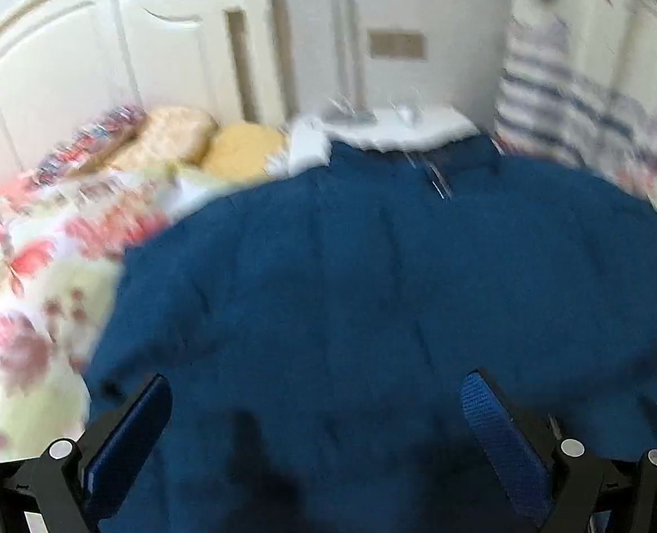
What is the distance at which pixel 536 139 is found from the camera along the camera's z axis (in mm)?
721

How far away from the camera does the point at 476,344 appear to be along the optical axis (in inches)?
5.91

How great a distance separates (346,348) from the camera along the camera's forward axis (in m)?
0.153

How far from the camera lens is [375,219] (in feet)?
0.747

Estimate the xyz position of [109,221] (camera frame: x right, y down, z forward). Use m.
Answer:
(-0.215, -0.046, 0.293)

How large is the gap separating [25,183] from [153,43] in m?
0.529

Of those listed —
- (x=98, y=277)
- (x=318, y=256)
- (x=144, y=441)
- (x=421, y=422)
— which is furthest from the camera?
(x=98, y=277)

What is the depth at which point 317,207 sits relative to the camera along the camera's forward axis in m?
0.246

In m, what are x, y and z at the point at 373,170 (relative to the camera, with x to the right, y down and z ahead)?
(0.044, -0.094, 0.330)

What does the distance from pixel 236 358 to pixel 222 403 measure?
23 millimetres

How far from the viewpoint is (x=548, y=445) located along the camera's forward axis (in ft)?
0.212

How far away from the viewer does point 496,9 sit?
769 mm

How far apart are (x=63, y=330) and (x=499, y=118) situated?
3.232 ft

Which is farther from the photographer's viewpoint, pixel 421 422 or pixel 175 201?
pixel 175 201

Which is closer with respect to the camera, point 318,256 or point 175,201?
point 318,256

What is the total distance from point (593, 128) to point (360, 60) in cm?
66.8

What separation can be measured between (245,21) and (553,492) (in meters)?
1.038

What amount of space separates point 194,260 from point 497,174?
287mm

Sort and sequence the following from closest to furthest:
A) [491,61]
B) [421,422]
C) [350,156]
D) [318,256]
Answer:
[421,422]
[318,256]
[350,156]
[491,61]

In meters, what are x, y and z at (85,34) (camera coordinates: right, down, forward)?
(-0.723, -0.711, 0.680)

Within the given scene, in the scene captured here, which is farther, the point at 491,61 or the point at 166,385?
the point at 491,61

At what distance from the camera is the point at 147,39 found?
0.746 metres

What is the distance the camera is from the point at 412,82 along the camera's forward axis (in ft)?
3.119
